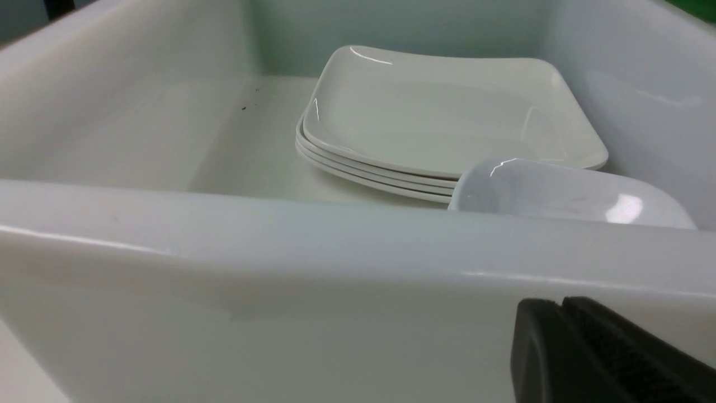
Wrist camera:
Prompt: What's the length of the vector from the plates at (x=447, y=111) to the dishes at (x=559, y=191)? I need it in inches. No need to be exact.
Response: About 7 inches apart.

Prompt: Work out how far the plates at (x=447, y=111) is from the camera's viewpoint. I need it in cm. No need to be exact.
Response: Approximately 46 centimeters.

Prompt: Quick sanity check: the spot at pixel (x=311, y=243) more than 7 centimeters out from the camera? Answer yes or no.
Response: Yes.

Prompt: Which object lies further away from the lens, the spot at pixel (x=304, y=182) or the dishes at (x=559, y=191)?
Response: I think the spot at pixel (x=304, y=182).

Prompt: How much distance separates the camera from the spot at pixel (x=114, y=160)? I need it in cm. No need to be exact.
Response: 31 centimeters from the camera.

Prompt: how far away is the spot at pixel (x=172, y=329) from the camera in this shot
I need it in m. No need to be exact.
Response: 0.16 meters, roughly.

